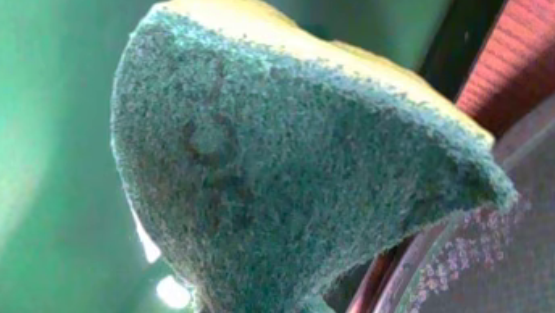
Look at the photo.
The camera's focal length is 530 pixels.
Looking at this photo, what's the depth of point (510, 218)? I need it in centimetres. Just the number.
21.4
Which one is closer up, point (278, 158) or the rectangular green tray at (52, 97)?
point (278, 158)
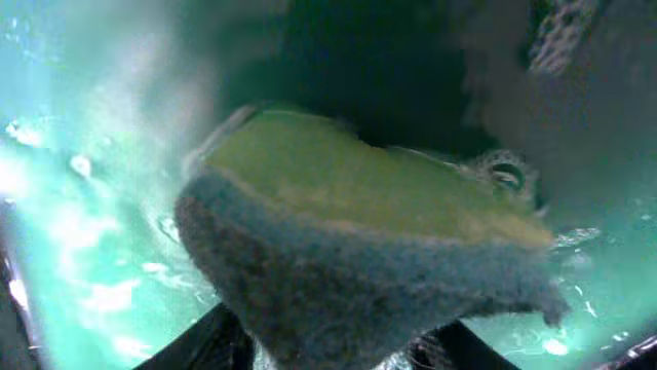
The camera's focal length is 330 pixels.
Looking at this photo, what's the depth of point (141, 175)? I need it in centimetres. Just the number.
8.0
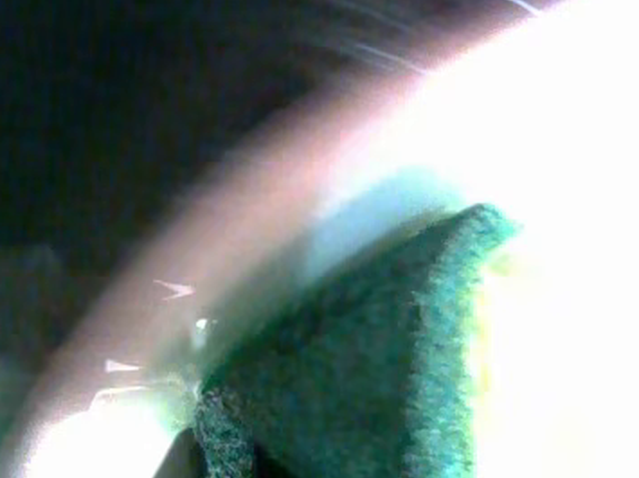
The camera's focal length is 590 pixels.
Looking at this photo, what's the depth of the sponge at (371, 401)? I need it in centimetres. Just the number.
9.1
